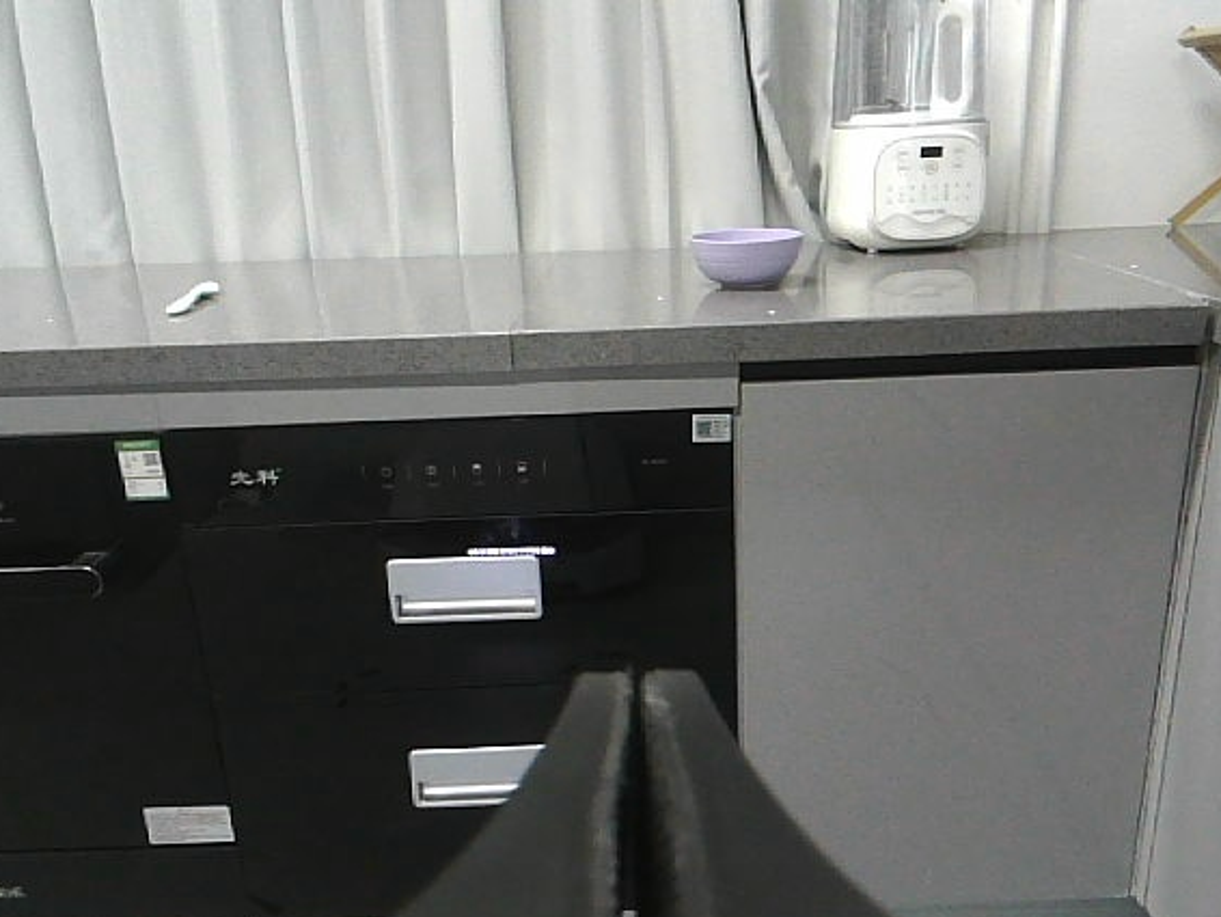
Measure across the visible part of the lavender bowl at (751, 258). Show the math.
True size ~ 11.3 cm
Edges: (695, 258), (794, 258)
Size in pixels = 794 - 695 = 99 px
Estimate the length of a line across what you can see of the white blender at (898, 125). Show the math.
True size ~ 20.1 cm
Edges: (833, 125), (986, 125)
Size in pixels = 986 - 833 = 153 px
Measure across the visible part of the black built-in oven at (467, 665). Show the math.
True size ~ 58.3 cm
Edges: (210, 676), (734, 655)
Size in pixels = sqrt((734 - 210)**2 + (676 - 655)**2) = 524 px
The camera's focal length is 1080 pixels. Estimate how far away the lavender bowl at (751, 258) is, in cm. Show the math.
Depth = focal length * true size / size in pixels = 1080 * 11.3 / 99 = 123.3 cm
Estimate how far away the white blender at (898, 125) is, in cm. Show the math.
Depth = focal length * true size / size in pixels = 1080 * 20.1 / 153 = 141.9 cm
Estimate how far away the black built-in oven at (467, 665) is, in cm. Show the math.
Depth = focal length * true size / size in pixels = 1080 * 58.3 / 524 = 120.2 cm
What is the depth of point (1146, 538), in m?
1.149
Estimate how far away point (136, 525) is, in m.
1.150
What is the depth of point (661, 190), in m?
1.657
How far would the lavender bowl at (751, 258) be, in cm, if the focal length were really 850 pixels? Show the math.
Depth = focal length * true size / size in pixels = 850 * 11.3 / 99 = 97.0 cm
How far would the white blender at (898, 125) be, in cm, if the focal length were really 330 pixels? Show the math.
Depth = focal length * true size / size in pixels = 330 * 20.1 / 153 = 43.4 cm
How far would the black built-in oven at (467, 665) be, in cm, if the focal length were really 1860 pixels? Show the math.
Depth = focal length * true size / size in pixels = 1860 * 58.3 / 524 = 206.9 cm
